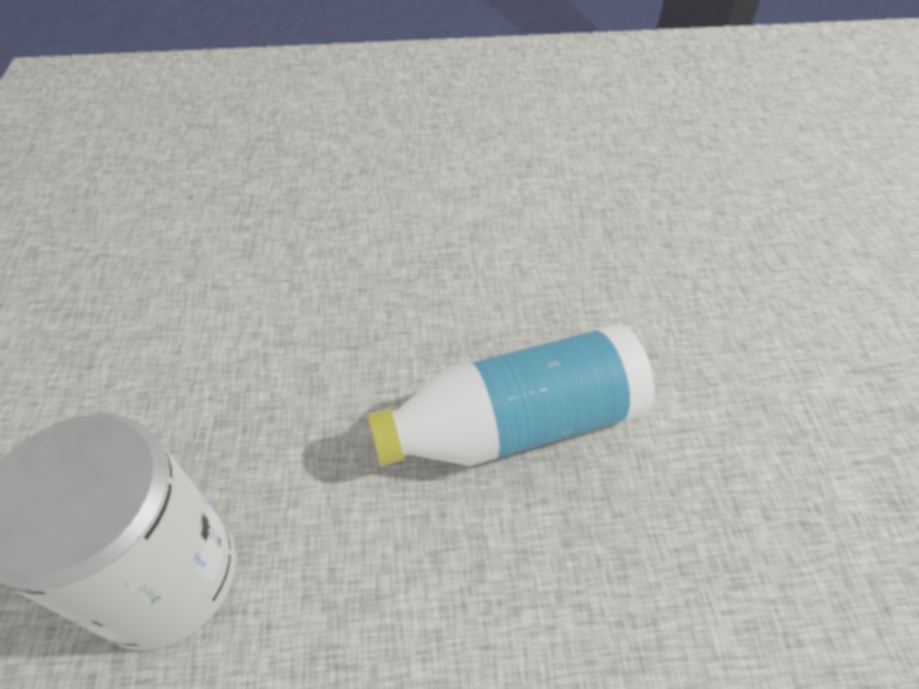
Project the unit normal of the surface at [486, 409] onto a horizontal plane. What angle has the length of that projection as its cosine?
60 deg.

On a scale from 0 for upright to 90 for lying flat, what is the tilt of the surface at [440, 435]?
36 deg.

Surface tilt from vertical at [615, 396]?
34 deg.

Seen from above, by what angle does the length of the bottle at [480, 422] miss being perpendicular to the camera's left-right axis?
72 deg.

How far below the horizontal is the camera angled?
53 deg.

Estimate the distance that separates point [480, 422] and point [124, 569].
7 inches.

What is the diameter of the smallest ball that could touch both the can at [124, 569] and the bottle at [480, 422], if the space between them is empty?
3 inches.

